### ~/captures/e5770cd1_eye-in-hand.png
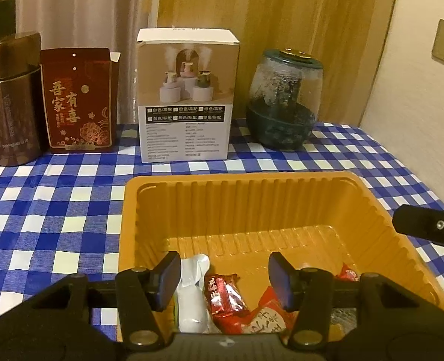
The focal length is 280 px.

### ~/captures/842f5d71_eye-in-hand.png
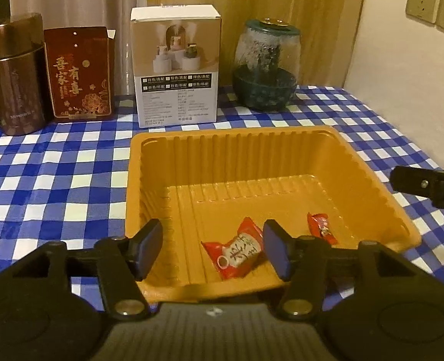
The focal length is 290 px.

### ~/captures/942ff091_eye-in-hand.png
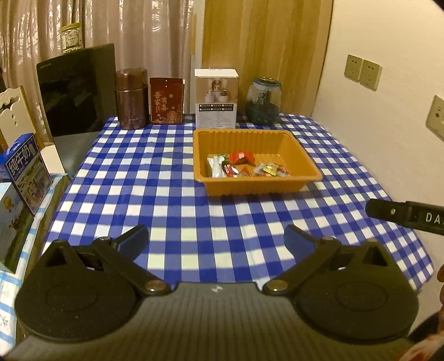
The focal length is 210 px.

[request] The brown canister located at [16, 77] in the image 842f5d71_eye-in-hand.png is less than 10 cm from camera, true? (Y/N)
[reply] N
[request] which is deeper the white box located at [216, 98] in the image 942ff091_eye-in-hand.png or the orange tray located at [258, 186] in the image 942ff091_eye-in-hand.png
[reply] white box
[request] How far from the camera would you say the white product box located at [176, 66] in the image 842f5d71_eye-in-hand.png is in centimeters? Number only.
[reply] 40.3
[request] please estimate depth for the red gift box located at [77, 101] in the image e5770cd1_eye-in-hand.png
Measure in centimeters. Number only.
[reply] 35.4
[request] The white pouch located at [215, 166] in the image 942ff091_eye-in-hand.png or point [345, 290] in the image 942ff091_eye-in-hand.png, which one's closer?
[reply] point [345, 290] in the image 942ff091_eye-in-hand.png
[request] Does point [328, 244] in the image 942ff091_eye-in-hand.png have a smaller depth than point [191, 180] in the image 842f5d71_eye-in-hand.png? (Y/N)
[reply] Y
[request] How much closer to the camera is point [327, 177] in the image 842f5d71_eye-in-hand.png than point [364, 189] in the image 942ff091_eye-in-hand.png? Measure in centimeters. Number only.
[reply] 10.9
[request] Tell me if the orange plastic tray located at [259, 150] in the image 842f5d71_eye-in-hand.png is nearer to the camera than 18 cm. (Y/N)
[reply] N
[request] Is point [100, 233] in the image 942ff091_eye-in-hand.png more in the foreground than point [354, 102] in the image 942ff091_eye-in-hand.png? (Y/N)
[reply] Y
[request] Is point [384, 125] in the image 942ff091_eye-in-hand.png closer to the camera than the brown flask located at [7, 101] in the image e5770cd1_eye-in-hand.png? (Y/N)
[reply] N
